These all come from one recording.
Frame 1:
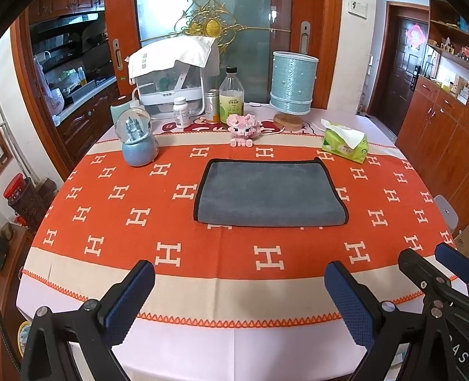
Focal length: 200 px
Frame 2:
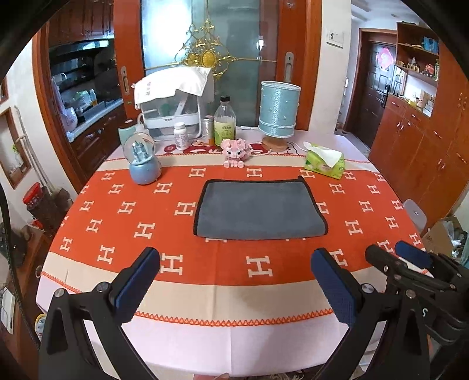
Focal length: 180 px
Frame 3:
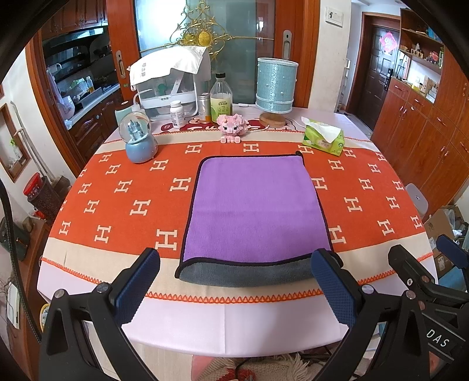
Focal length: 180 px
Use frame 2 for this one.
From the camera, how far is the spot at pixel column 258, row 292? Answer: Approximately 29.4 centimetres.
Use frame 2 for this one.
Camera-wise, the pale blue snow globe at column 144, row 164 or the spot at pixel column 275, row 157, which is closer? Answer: The pale blue snow globe at column 144, row 164.
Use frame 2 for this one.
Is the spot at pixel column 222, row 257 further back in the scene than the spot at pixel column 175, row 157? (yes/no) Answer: no
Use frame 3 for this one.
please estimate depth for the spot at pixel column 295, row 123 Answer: The depth is 64.1 centimetres.
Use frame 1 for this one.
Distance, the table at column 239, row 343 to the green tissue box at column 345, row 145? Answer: I get 52.3 centimetres.
